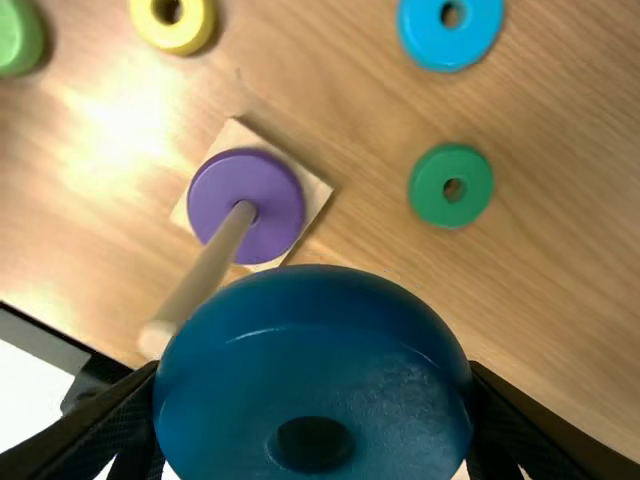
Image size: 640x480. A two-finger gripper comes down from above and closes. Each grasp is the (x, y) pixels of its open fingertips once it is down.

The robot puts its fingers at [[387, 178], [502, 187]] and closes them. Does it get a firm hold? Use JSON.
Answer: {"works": true}

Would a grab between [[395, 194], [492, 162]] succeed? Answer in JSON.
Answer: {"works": true}

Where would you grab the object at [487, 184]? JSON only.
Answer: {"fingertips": [[413, 228], [479, 134]]}

